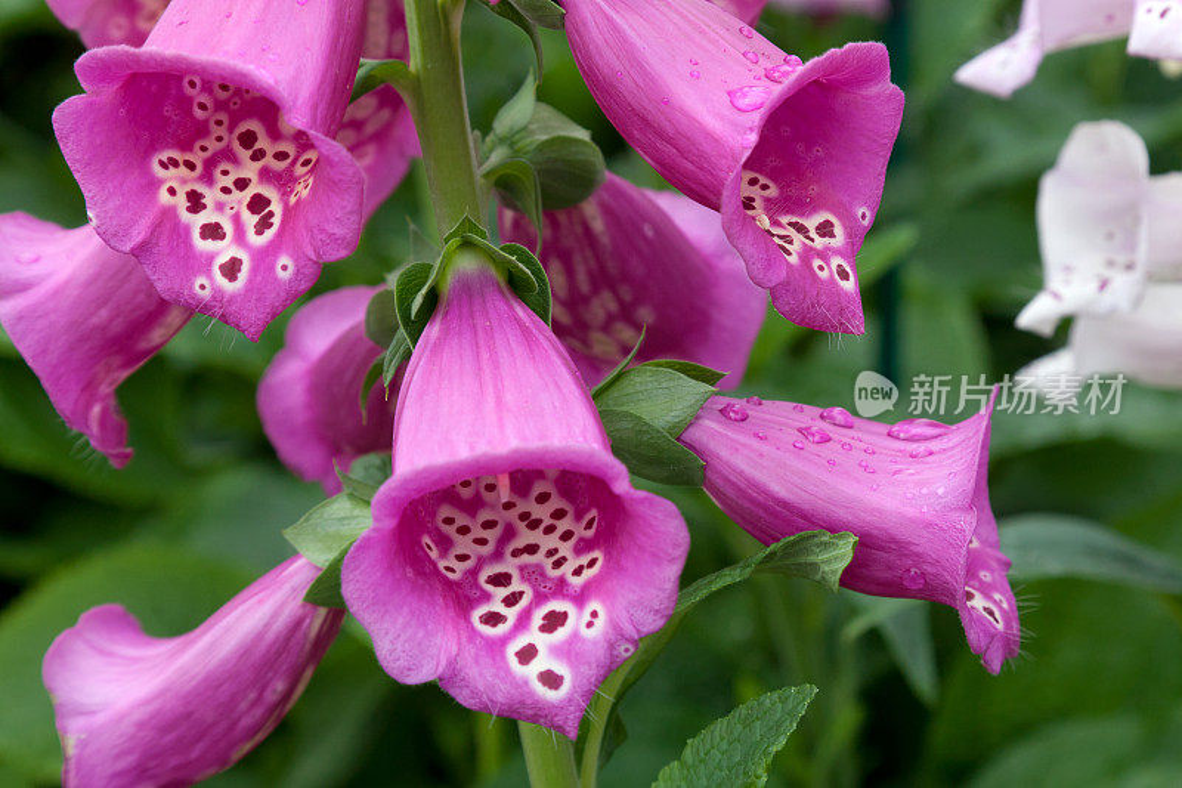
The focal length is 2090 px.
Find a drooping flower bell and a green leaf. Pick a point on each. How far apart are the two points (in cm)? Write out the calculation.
Drooping flower bell: pixel (506, 521), depth ≈ 21.7 cm
Green leaf: pixel (656, 396), depth ≈ 23.0 cm
Difference in the image plane ≈ 2.1 cm
Depth difference = 23.0 - 21.7 = 1.3 cm
Total distance = √(difference in the image plane² + depth difference²) = √(2.1² + 1.3²) = 2.5 cm
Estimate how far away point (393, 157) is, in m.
0.259
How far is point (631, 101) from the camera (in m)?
0.222
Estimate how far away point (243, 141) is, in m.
0.215
